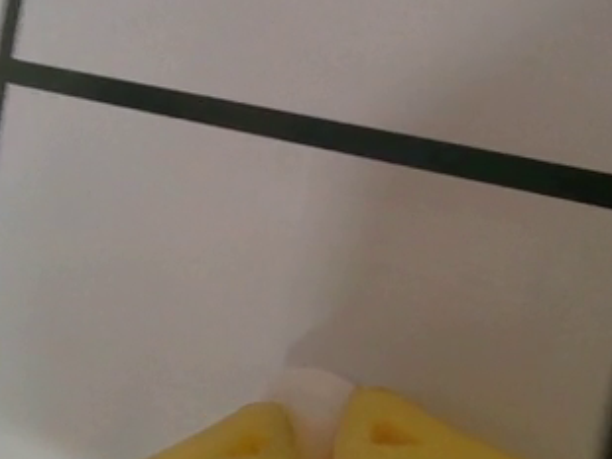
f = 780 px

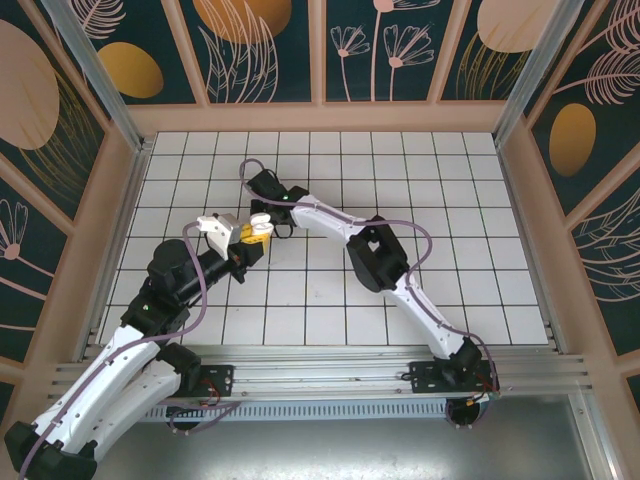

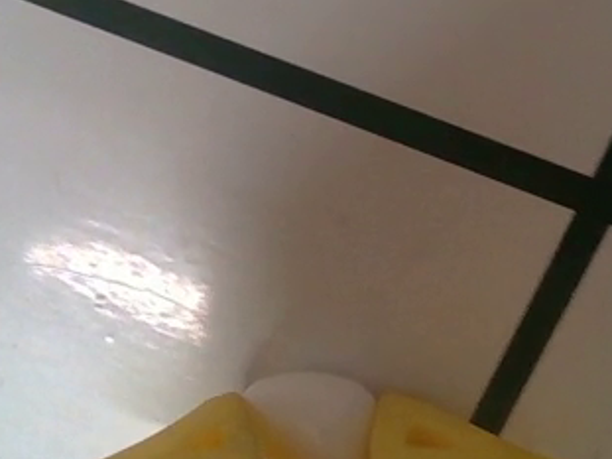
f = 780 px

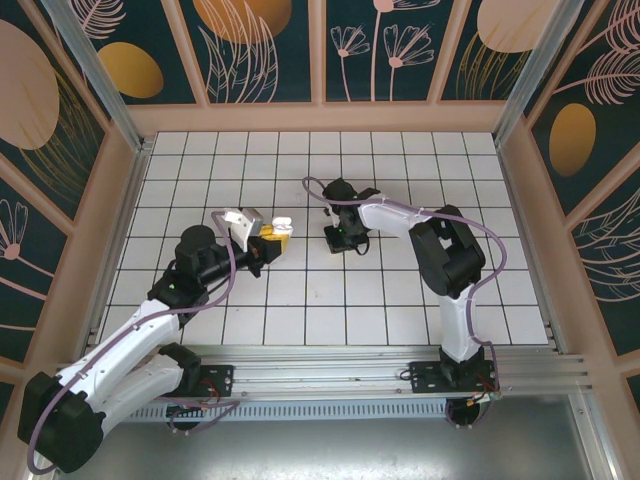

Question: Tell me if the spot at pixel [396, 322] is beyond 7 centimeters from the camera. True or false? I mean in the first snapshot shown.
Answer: True

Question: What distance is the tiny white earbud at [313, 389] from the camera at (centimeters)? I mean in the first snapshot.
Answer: 10.4

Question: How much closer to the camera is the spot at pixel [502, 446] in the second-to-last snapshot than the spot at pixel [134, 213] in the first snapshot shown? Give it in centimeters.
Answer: 3.4

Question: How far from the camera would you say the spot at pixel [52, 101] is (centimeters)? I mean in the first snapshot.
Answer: 11.9

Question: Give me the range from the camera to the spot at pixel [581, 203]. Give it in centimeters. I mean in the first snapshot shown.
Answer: 9.1

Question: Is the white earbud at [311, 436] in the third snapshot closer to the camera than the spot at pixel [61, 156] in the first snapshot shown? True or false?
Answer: True

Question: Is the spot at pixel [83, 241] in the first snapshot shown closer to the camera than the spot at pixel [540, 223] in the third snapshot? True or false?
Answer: False

